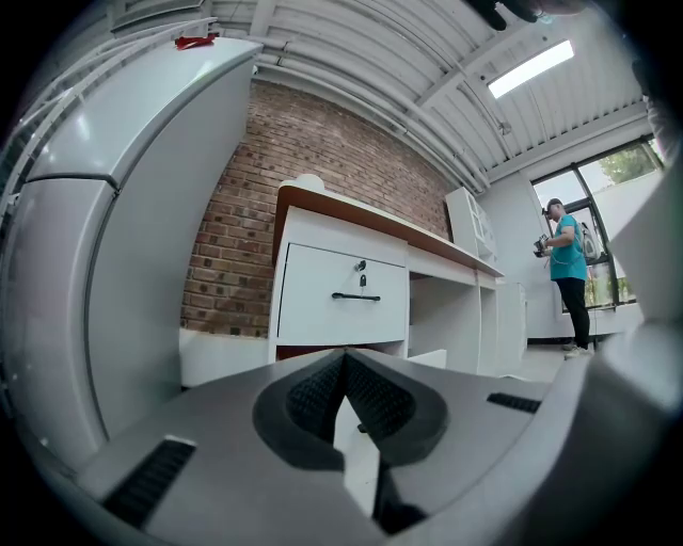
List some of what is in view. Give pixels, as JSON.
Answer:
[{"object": "person", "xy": [566, 268]}]

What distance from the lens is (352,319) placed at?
31.8 centimetres

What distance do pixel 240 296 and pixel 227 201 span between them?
0.495 metres

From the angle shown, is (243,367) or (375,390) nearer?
(375,390)

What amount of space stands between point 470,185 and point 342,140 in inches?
90.24

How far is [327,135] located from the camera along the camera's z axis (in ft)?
3.401

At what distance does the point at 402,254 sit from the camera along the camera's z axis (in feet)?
1.344

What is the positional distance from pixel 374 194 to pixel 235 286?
1.102 meters

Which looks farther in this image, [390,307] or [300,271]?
[390,307]

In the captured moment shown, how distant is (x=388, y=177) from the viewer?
126.8 centimetres

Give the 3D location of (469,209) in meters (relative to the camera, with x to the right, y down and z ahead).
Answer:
(1.353, -0.677, 1.377)

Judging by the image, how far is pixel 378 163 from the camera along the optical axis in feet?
4.069

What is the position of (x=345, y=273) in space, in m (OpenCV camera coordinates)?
(0.008, 0.001, 0.328)

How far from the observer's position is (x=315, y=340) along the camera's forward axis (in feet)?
0.914

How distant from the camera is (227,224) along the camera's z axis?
675mm

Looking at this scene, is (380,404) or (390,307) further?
(390,307)

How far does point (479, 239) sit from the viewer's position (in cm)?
133.0

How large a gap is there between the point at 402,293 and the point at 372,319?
11.0 centimetres
